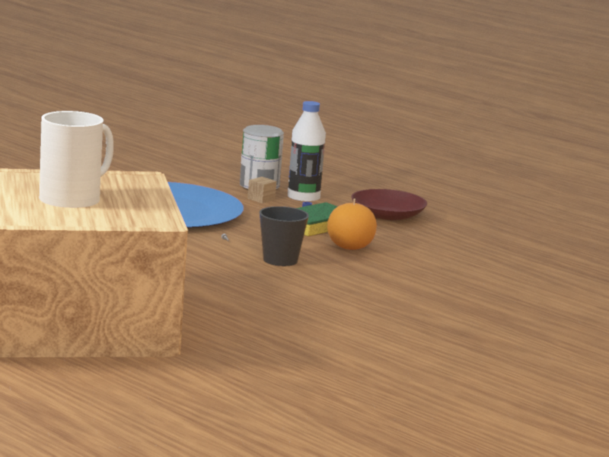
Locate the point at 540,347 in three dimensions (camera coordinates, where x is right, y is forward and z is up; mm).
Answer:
(337, 2332, -171)

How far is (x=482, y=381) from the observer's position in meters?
2.196

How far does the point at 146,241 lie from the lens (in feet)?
7.002

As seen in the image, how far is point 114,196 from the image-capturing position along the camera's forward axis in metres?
2.266

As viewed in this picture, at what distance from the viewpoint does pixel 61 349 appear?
2158 millimetres

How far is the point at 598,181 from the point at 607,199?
5.04 inches

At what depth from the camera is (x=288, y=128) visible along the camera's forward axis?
3.441 metres

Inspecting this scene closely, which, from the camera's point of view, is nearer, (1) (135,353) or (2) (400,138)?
(1) (135,353)

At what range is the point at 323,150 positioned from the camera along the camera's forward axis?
2.930 metres

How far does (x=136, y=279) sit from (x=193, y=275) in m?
0.366

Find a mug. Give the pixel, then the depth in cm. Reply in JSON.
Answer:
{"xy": [73, 158], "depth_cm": 218.2}

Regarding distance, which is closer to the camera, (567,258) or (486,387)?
(486,387)

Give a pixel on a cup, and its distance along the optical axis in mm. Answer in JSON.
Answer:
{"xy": [282, 234], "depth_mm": 2558}

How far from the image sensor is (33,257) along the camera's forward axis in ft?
6.922

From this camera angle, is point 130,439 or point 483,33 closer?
point 130,439

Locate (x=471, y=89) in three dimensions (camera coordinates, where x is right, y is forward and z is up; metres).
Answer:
(0.405, 3.951, 0.337)

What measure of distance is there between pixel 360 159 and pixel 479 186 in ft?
0.852

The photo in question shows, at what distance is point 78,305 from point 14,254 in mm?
110

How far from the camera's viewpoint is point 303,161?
2.918 m
